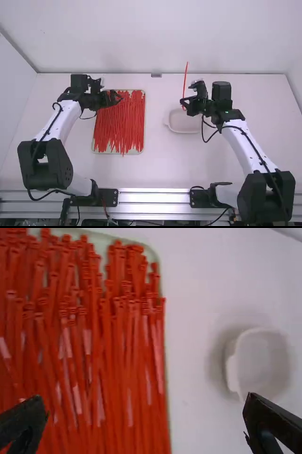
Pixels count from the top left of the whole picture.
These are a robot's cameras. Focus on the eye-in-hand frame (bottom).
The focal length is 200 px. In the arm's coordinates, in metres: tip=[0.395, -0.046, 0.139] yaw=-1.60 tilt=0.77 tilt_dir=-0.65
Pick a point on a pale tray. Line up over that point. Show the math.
Pale tray: pixel (101, 244)
Where the gripper would land: (77, 380)
Offset right in the image ≈ 0.023 m
Offset up in the image ≈ 0.174 m
Image right, in the arm's axes = (cos(yaw), sin(yaw)) = (cos(-1.60), sin(-1.60)) = (-0.029, -1.000)
Image up, in the arm's axes = (-sin(yaw), cos(yaw)) = (1.000, -0.029)
Move = offset right · image right + offset up · image up = 0.023 · (-0.029, -1.000) + 0.174 · (1.000, -0.029) = (0.173, -0.028) m
Goal = tip + move = (0.395, -0.046) + (0.173, -0.028) = (0.568, -0.074) m
Length of the move = √(0.173² + (-0.028)²) = 0.175 m
Lined up to begin with (within 0.02 m)? 0.175 ≥ 0.02, so no
